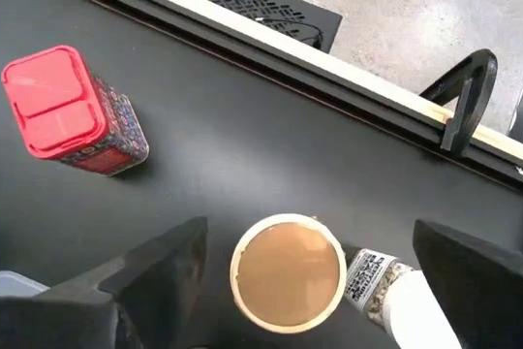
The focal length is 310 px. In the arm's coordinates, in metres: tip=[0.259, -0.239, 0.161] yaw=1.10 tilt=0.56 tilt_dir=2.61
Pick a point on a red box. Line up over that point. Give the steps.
Red box: pixel (70, 110)
Where the gripper would land: (300, 232)
Error right in the image ≈ -0.139 m
Error up in the image ≈ 0.073 m
Image right, in the arm's axes = (cos(yaw), sin(yaw)) = (cos(1.10), sin(1.10)) = (0.454, 0.891)
Image up, in the arm's axes = (-sin(yaw), cos(yaw)) = (-0.891, 0.454)
Move = error right · image right + error up · image up = -0.139 · (0.454, 0.891) + 0.073 · (-0.891, 0.454) = (-0.128, -0.091) m
Target = tip + move = (0.259, -0.239) + (-0.128, -0.091) = (0.131, -0.330) m
Length of the move = √((-0.128)² + (-0.091)²) = 0.157 m
Lined up to begin with (within 0.02 m)? 0.157 ≥ 0.02, so no
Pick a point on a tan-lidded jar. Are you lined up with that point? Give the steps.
Tan-lidded jar: pixel (288, 273)
Where the gripper would land: (300, 232)
Error right in the image ≈ -0.007 m
Error up in the image ≈ -0.020 m
Image right, in the arm's axes = (cos(yaw), sin(yaw)) = (cos(1.10), sin(1.10)) = (0.454, 0.891)
Image up, in the arm's axes = (-sin(yaw), cos(yaw)) = (-0.891, 0.454)
Move = error right · image right + error up · image up = -0.007 · (0.454, 0.891) + (-0.020) · (-0.891, 0.454) = (0.015, -0.015) m
Target = tip + move = (0.259, -0.239) + (0.015, -0.015) = (0.274, -0.254) m
Length of the move = √(0.015² + (-0.015)²) = 0.021 m
Lined up (within 0.02 m)? 0.021 ≥ 0.02, so no
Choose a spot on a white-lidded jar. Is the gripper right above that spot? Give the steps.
White-lidded jar: pixel (411, 302)
Where the gripper would land: (300, 232)
Error right in the image ≈ 0.057 m
Error up in the image ≈ -0.035 m
Image right, in the arm's axes = (cos(yaw), sin(yaw)) = (cos(1.10), sin(1.10)) = (0.454, 0.891)
Image up, in the arm's axes = (-sin(yaw), cos(yaw)) = (-0.891, 0.454)
Move = error right · image right + error up · image up = 0.057 · (0.454, 0.891) + (-0.035) · (-0.891, 0.454) = (0.057, 0.035) m
Target = tip + move = (0.259, -0.239) + (0.057, 0.035) = (0.316, -0.204) m
Length of the move = √(0.057² + 0.035²) = 0.067 m
Lined up (within 0.02 m)? 0.067 ≥ 0.02, so no
